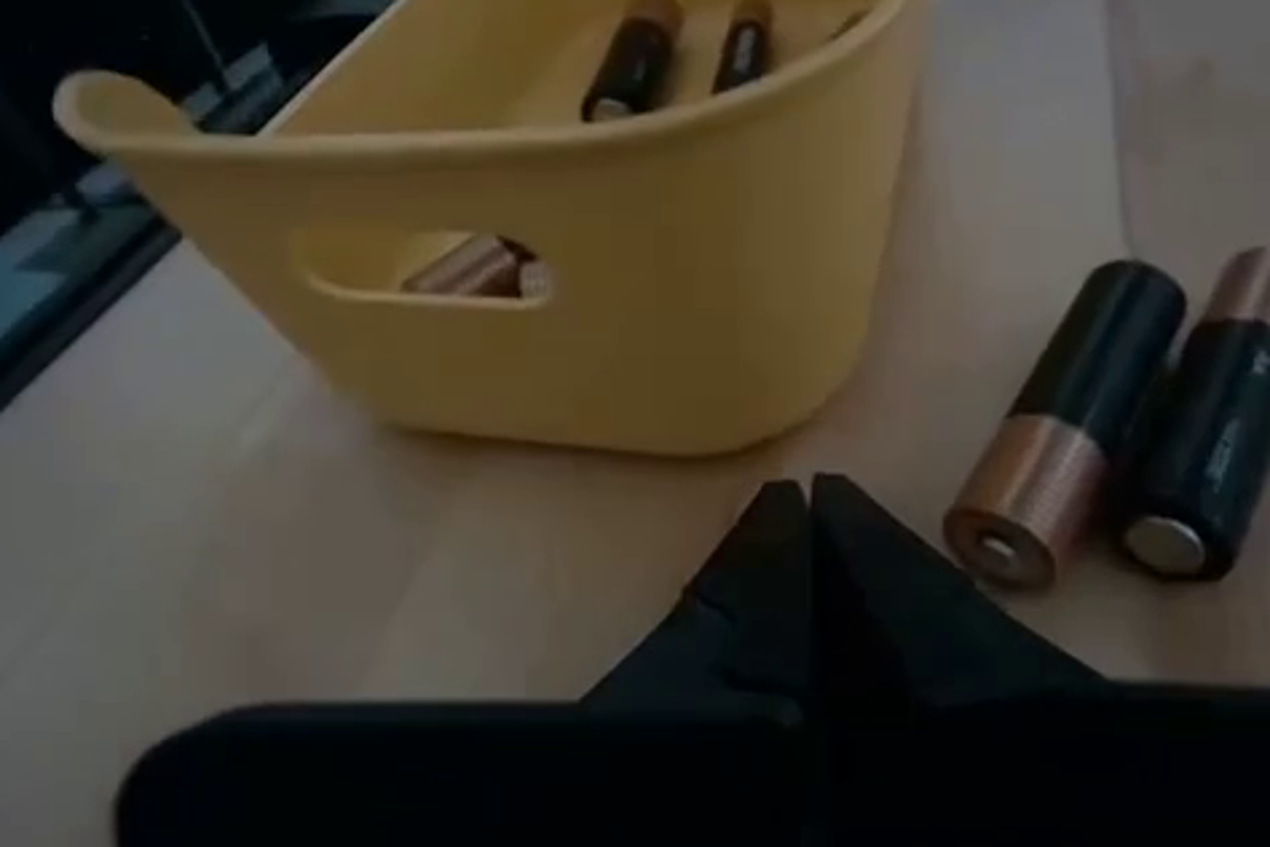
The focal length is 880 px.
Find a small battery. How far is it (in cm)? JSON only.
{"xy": [628, 84], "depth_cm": 19.3}
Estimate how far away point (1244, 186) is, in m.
0.142
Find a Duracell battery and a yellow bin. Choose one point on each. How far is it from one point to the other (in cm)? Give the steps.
Duracell battery: pixel (1032, 489), depth ≈ 9.9 cm
Yellow bin: pixel (700, 213), depth ≈ 8.6 cm
Offset in the image plane ≈ 4.7 cm
Depth offset = 9.9 - 8.6 = 1.3 cm
Straight-line distance = √(offset in the image plane² + depth offset²) = √(4.7² + 1.3²) = 4.9 cm
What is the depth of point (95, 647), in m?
0.119
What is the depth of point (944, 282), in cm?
13.9
